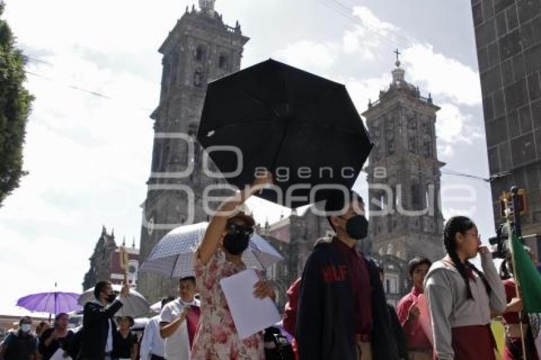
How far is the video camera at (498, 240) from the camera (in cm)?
505.1
